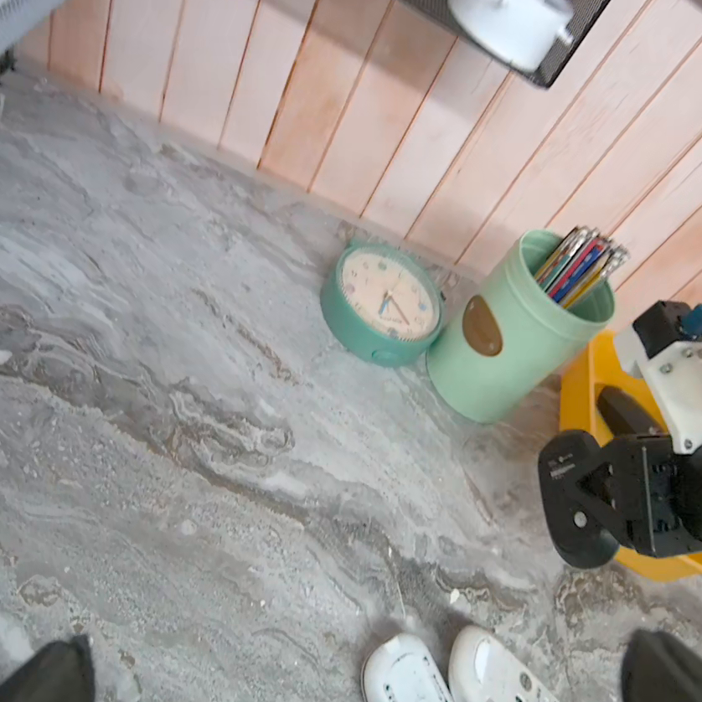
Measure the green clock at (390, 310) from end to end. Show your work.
Real span: about 11.6 cm
Opposite edges: (330, 273), (435, 338)
Apparent span = sqrt((435 - 330)^2 + (338 - 273)^2) = 123 px
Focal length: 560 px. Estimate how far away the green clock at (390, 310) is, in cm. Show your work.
Depth = focal length * real span / apparent span = 560 * 11.6 / 123 = 52.8 cm
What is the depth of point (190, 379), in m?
0.449
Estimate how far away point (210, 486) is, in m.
0.409
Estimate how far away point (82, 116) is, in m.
0.561
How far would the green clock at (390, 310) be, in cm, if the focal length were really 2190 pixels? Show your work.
Depth = focal length * real span / apparent span = 2190 * 11.6 / 123 = 206.5 cm
